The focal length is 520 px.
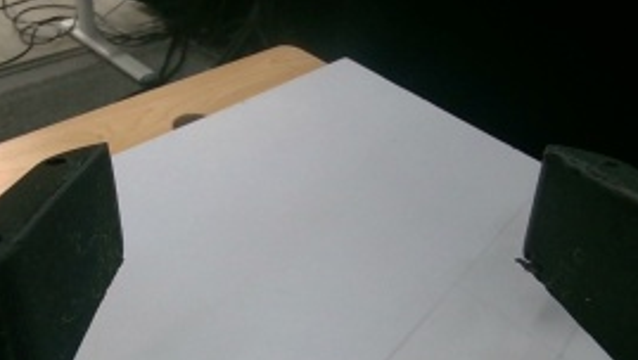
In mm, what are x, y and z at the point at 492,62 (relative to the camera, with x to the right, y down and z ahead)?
(400, -270, 1238)

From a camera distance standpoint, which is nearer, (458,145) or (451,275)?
(451,275)

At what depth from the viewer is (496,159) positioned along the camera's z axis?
0.595 meters

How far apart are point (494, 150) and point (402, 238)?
0.216 m

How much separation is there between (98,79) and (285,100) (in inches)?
57.60

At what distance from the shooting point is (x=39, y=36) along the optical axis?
198.0 centimetres

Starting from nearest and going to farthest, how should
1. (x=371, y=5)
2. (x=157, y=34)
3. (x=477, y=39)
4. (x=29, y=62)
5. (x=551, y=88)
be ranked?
(x=551, y=88)
(x=477, y=39)
(x=371, y=5)
(x=29, y=62)
(x=157, y=34)

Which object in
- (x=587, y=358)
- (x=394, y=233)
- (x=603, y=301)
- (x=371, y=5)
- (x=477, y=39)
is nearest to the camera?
(x=603, y=301)

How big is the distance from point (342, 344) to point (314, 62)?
479mm

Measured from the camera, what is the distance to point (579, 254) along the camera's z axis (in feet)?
0.303

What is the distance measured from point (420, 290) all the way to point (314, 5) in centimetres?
138.9

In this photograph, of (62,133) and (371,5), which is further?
(371,5)

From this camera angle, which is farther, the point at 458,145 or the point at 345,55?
the point at 345,55

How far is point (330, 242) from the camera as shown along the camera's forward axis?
436 millimetres

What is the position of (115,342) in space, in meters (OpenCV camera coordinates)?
(-0.133, 0.106, 0.321)

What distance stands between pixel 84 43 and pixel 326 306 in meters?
1.949

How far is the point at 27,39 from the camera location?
1.949m

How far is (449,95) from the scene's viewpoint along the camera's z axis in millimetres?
1356

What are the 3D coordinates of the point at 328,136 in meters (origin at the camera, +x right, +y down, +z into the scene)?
(0.010, -0.047, 0.564)

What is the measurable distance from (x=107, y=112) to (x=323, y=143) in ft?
0.779

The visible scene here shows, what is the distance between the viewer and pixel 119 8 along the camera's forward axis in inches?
89.31

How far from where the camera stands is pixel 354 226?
1.504ft

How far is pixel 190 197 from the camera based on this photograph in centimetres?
44.4
